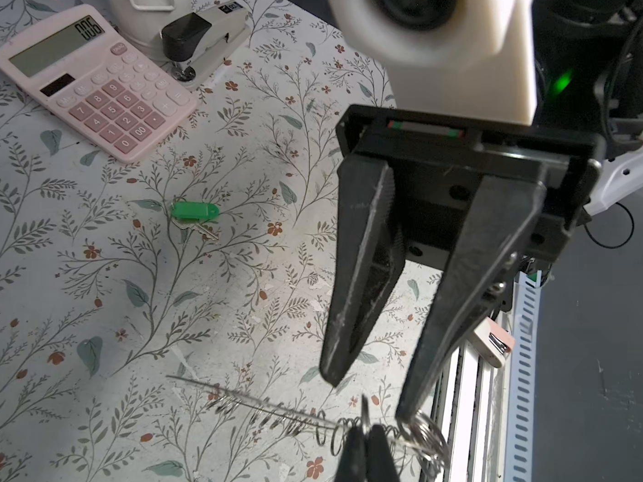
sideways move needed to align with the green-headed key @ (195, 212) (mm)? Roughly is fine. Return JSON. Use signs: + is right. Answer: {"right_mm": -186}
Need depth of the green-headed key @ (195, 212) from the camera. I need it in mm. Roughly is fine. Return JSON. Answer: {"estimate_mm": 347}
